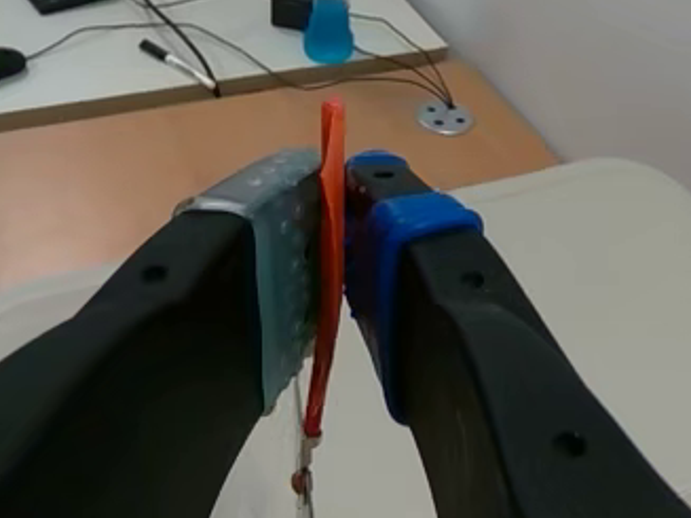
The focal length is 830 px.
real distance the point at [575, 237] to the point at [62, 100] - 67 cm
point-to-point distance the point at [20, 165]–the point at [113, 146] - 10 cm
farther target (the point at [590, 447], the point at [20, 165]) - the point at [20, 165]
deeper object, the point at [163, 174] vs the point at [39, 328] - the point at [163, 174]
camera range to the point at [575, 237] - 60 cm
